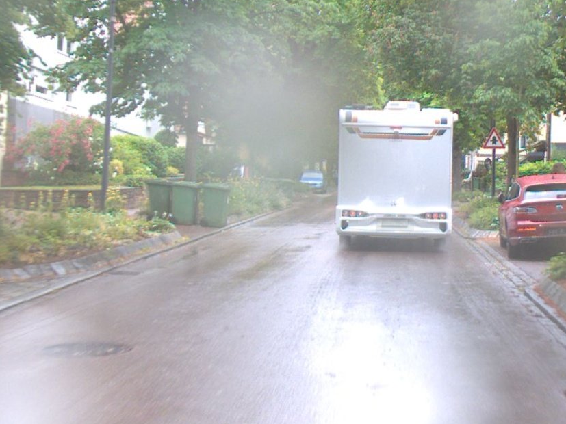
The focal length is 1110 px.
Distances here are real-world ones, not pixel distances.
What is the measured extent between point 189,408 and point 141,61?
23893mm

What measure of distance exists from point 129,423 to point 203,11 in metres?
23.3

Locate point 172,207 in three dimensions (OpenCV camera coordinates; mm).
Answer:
(-2856, -128, 29292)

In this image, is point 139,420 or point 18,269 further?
point 18,269

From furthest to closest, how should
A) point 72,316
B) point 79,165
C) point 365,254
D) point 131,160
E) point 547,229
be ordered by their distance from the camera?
point 131,160
point 79,165
point 365,254
point 547,229
point 72,316

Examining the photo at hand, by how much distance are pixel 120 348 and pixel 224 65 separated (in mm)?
23235

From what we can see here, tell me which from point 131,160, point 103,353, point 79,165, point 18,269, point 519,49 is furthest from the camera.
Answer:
point 131,160

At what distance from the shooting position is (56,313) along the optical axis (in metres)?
12.2

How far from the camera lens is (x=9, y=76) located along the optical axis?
1682cm

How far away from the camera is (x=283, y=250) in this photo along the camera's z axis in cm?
2077

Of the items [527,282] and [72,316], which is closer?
[72,316]

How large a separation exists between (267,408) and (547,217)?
42.8 ft

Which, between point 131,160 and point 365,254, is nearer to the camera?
point 365,254

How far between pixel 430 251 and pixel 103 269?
6.56 metres

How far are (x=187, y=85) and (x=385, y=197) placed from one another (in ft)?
29.6

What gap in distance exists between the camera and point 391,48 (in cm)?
3053

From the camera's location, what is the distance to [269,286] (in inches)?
574

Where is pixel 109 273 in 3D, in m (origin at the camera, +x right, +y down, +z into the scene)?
(-2.54, 0.85, 16.79)

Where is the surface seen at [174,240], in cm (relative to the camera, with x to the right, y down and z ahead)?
(-215, 53, 2264)

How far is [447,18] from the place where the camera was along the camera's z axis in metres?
34.1

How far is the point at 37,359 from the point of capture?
30.4 ft

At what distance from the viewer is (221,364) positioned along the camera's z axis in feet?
29.3

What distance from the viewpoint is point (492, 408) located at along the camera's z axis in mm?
7289
